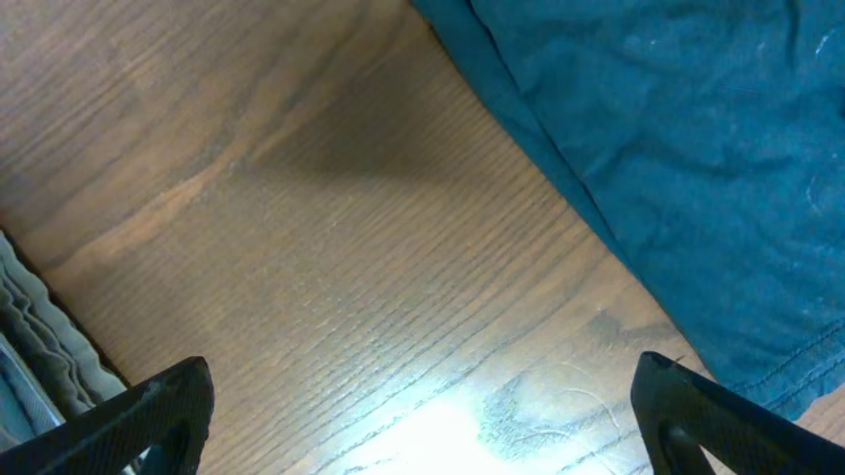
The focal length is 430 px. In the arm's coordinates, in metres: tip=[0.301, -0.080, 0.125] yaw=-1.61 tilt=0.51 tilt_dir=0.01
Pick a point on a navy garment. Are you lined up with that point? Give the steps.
Navy garment: pixel (667, 100)
Going straight down, the gripper lands at: (427, 320)
Offset right in the picture ≈ 0.129 m
Offset up in the picture ≈ 0.118 m
Picture right, in the arm's axes = (cos(yaw), sin(yaw)) = (cos(-1.61), sin(-1.61)) = (-0.039, -0.999)
Picture up, in the arm's axes = (-sin(yaw), cos(yaw)) = (0.999, -0.039)
Move = offset right · picture right + offset up · picture up = 0.129 · (-0.039, -0.999) + 0.118 · (0.999, -0.039) = (0.113, -0.133) m
New position = tip + move = (0.301, -0.080) + (0.113, -0.133) = (0.414, -0.213) m
Length of the move = √(0.113² + (-0.133)²) = 0.175 m
Lined up (within 0.02 m)? 0.175 ≥ 0.02, so no
